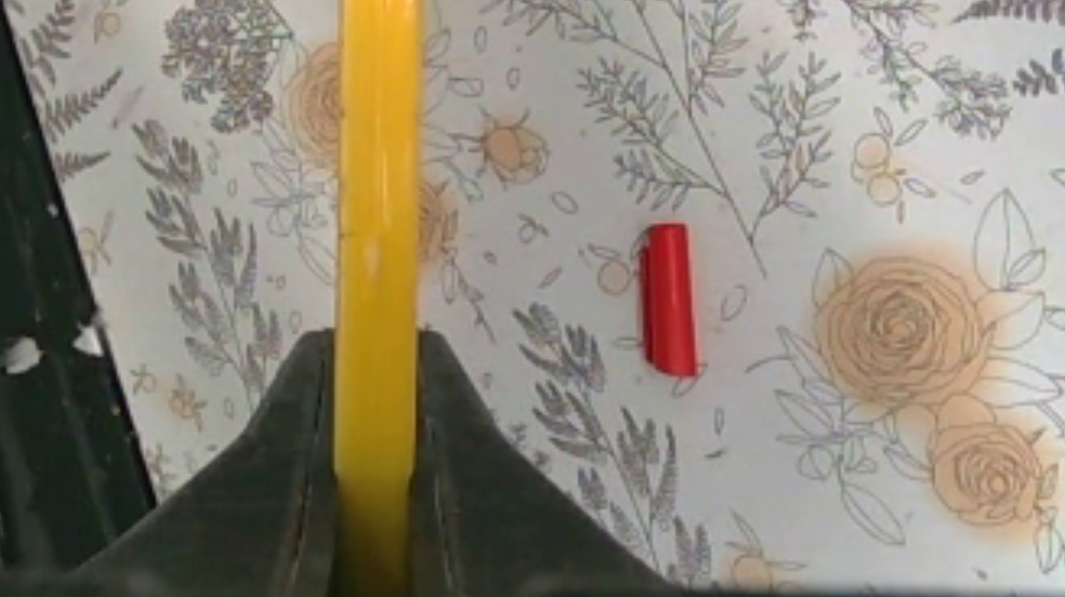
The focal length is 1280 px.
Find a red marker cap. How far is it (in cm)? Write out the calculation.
Location: (667, 254)
Opposite edges: (659, 224), (673, 373)
Apparent size = sqrt((673 - 659)^2 + (373 - 224)^2) = 150 px
Real size: about 4.1 cm
Depth = focal length * real size / apparent size = 1280 * 4.1 / 150 = 35.0 cm
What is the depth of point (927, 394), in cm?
33.1
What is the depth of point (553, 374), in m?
0.368
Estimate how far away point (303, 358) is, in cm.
13.1
